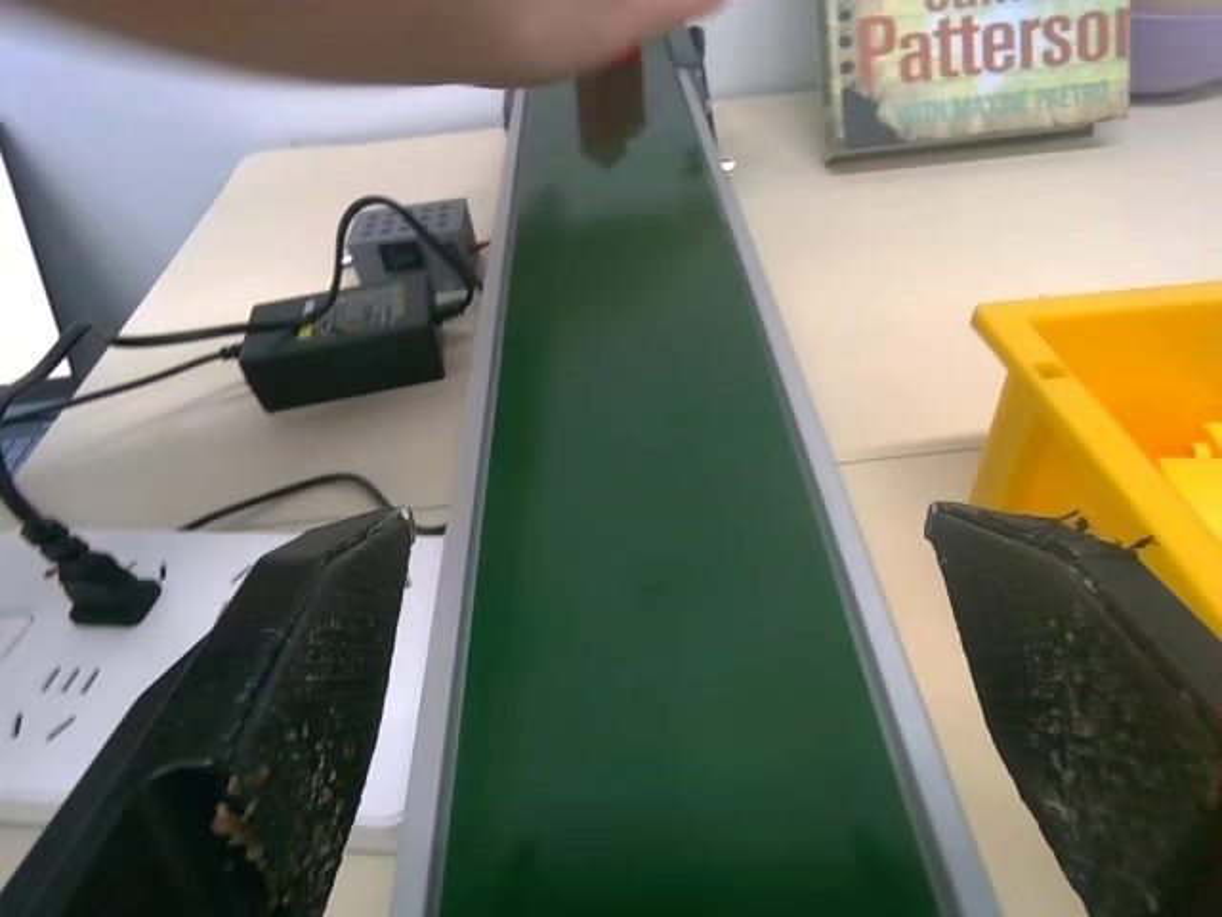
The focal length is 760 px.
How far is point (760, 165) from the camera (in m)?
0.502
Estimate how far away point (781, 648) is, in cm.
14.8
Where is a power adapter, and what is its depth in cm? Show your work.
Position in the image: (375, 342)
Opposite edges: (239, 363), (434, 324)
Apparent span = sqrt((434 - 239)**2 + (363 - 324)**2) = 199 px
Real span ~ 9.1 cm
Depth = focal length * real span / apparent span = 760 * 9.1 / 199 = 34.8 cm
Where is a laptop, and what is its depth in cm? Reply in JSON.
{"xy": [31, 329], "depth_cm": 63.6}
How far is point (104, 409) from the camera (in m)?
0.377
